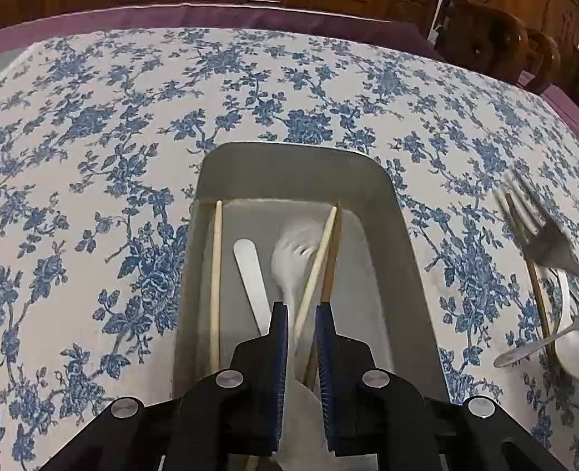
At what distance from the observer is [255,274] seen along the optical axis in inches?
8.46

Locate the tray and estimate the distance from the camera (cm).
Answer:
(406,239), 19.3 cm

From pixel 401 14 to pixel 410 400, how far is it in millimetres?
1268

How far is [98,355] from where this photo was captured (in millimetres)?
171

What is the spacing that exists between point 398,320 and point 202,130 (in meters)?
0.236

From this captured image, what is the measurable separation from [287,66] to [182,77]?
0.451ft

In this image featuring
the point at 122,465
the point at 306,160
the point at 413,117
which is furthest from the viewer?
the point at 413,117

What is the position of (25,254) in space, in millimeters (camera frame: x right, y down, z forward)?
(-198, 15, 199)

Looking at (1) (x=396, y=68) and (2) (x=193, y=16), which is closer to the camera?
(1) (x=396, y=68)

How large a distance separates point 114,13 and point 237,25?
1.441ft

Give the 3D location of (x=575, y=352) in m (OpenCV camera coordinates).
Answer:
(0.243, 0.103, 0.202)

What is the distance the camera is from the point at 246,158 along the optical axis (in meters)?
0.223

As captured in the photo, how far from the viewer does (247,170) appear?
0.231 meters

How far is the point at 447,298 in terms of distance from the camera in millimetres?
229

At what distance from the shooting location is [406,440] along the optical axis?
0.059 m

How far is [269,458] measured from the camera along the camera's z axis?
149mm

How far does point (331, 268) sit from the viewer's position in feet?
0.747

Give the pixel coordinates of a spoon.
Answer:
(303,439)

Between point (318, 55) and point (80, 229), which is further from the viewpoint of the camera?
point (318, 55)
